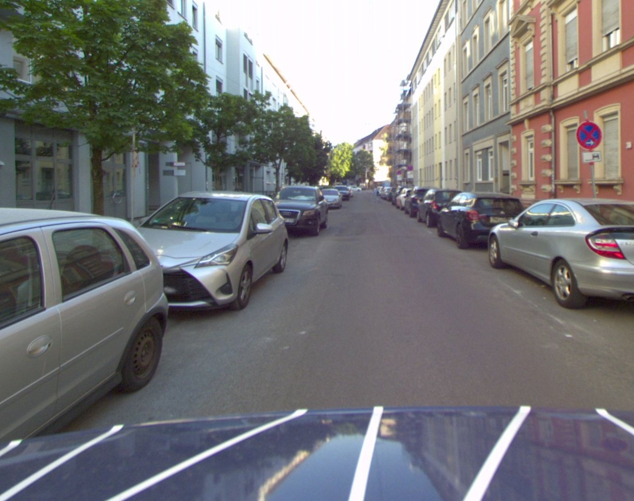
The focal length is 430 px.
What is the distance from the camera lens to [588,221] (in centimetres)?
495

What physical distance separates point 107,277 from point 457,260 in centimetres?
763

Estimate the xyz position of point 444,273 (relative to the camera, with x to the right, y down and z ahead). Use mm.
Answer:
(2509, 443, 8191)

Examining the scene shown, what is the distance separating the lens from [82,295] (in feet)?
10.6

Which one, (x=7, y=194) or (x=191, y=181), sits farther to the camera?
(x=191, y=181)

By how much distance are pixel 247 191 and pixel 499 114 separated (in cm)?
2311

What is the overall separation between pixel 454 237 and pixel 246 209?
309 inches

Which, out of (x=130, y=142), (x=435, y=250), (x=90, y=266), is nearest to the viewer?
(x=90, y=266)

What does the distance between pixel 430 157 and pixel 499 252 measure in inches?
1403

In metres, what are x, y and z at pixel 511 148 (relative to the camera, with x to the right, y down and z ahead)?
(8.88, -4.56, 18.04)

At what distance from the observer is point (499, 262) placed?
7530 millimetres

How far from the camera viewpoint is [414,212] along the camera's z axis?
67.6ft

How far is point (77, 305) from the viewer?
320 centimetres

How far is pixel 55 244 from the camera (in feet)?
10.4

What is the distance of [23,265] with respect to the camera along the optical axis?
2.80 metres

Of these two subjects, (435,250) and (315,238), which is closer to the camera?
(435,250)

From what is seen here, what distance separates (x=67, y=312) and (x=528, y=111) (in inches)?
660

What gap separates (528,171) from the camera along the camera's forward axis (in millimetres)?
16443

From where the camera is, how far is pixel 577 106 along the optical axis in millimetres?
12144

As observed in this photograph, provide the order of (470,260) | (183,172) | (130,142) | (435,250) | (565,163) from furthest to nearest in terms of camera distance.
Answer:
(183,172) > (565,163) > (435,250) > (130,142) > (470,260)

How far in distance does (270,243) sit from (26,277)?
182 inches

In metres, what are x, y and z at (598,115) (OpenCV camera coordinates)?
(8.14, -3.80, 11.00)

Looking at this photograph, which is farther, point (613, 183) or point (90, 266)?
point (613, 183)
